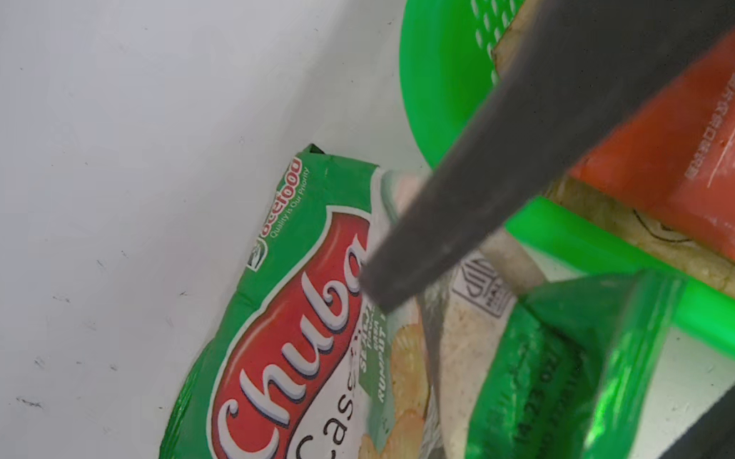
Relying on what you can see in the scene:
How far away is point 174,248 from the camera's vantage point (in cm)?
33.5

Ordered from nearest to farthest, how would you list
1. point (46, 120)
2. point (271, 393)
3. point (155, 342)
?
point (271, 393), point (155, 342), point (46, 120)

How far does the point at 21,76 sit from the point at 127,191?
111mm

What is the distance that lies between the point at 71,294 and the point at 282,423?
225mm

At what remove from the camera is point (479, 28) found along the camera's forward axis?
0.695 ft

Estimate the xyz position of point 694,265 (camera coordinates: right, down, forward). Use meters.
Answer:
(0.135, 0.013, 0.178)

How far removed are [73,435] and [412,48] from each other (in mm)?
306

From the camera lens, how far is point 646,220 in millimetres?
189

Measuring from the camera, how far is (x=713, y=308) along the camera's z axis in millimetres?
164

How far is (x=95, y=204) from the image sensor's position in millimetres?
358

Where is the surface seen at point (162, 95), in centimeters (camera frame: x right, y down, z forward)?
(-12.6, -7.6, 35.8)

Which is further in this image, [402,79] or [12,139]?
[12,139]

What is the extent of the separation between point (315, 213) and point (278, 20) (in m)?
0.19

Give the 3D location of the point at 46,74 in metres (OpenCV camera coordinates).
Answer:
(-0.206, -0.090, 0.389)

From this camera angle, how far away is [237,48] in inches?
13.66

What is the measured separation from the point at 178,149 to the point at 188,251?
62 millimetres

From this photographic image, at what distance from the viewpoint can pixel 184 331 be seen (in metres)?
0.32

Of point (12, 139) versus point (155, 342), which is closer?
point (155, 342)

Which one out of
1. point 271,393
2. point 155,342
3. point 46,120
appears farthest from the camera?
point 46,120

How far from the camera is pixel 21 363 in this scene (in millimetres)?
351

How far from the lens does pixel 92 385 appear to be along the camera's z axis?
1.090ft

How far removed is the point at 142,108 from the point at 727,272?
1.155 feet

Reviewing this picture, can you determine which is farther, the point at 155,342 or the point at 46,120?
the point at 46,120
